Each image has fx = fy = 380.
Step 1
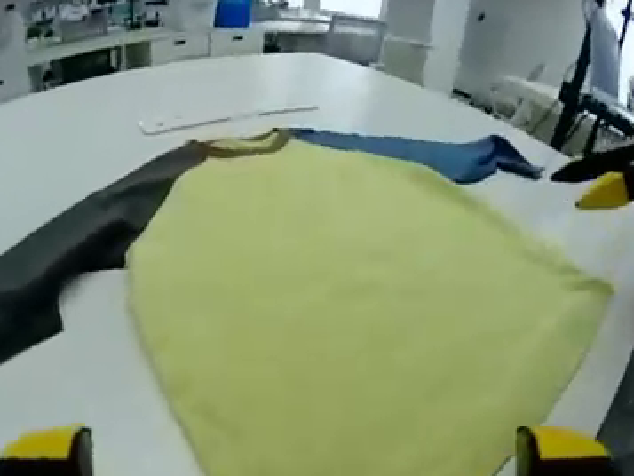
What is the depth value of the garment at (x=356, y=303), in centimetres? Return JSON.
{"estimate_cm": 24.7}

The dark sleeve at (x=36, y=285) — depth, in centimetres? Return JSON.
{"estimate_cm": 20.8}

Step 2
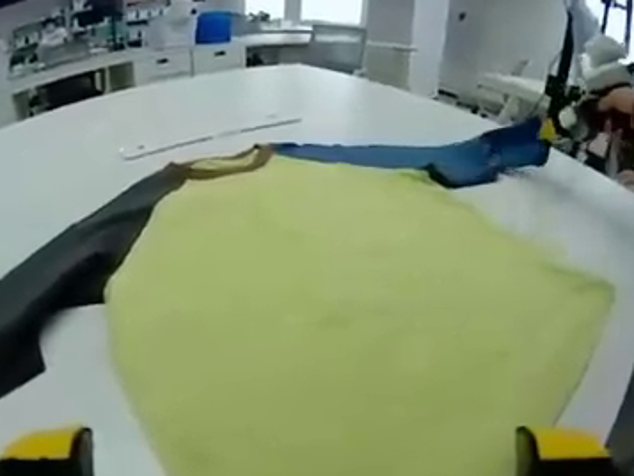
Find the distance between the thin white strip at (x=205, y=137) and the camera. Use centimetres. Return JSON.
{"estimate_cm": 53.6}

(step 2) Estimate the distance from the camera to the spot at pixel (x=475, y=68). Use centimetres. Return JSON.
{"estimate_cm": 443.2}

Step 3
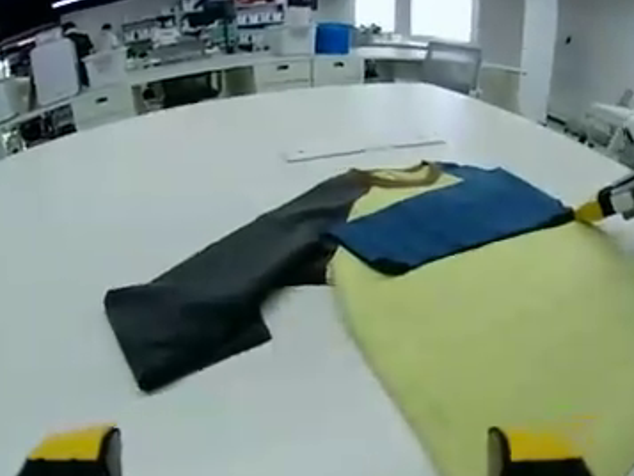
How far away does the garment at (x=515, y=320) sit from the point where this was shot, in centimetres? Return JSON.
{"estimate_cm": 26.1}

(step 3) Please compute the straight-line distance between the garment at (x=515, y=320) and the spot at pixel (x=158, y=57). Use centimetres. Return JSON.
{"estimate_cm": 388.1}

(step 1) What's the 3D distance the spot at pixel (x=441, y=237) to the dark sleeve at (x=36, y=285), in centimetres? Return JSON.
{"estimate_cm": 33.3}

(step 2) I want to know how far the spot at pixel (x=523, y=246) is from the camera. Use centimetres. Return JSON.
{"estimate_cm": 33.2}

